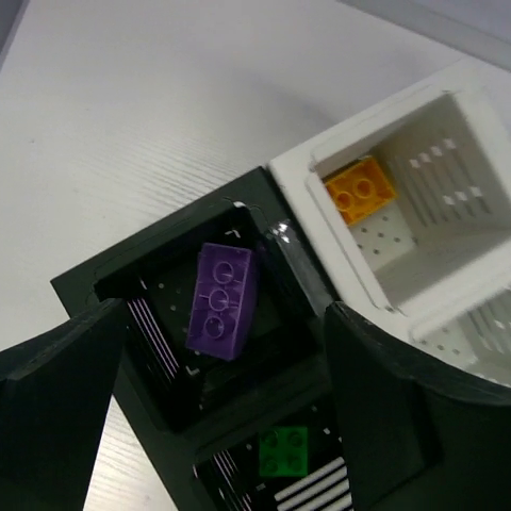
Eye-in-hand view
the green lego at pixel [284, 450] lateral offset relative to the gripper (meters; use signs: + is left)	-0.04
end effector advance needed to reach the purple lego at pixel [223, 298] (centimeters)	6
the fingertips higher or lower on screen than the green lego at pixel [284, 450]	higher
